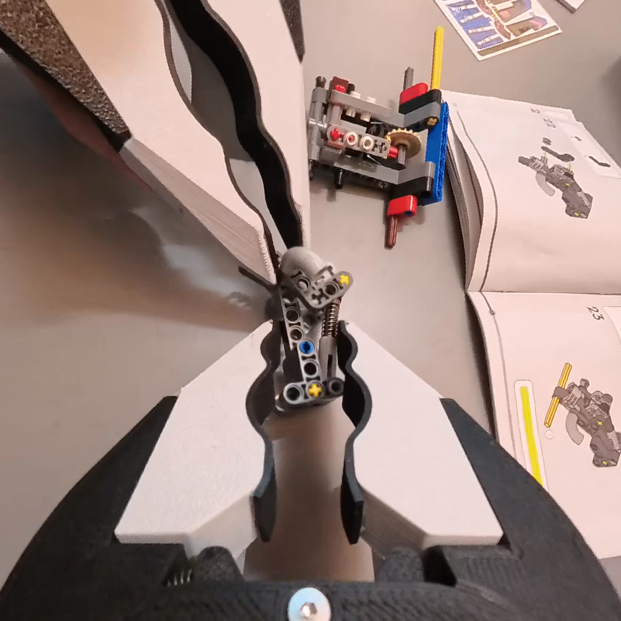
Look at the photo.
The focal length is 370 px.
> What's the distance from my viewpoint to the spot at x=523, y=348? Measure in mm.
183 mm from the camera.
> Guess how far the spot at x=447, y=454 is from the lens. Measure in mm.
Its depth is about 75 mm.
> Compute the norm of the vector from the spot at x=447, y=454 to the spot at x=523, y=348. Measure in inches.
Estimated: 5.3 in.
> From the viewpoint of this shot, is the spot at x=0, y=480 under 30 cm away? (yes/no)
yes
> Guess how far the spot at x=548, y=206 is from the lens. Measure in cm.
About 20.0 cm from the camera.
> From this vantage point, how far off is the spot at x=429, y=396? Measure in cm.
About 9.3 cm.
